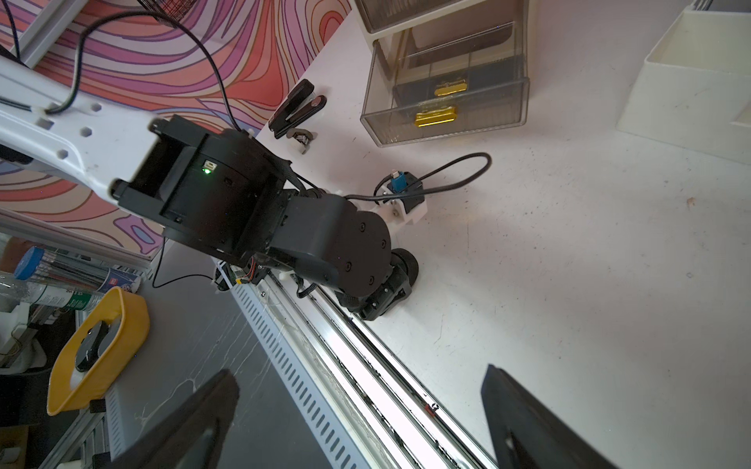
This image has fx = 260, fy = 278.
Determine if the gold handle at pixel [444, 114] is positioned left of the end effector. (yes/no) No
Does the hand have to go higher or lower in its camera image to point at the gold handle at pixel [444, 114]? Head up to aim at the gold handle at pixel [444, 114].
How much more forward travel do the fingers need to be level with the gold handle at pixel [444, 114] in inches? 11.1 inches or so.
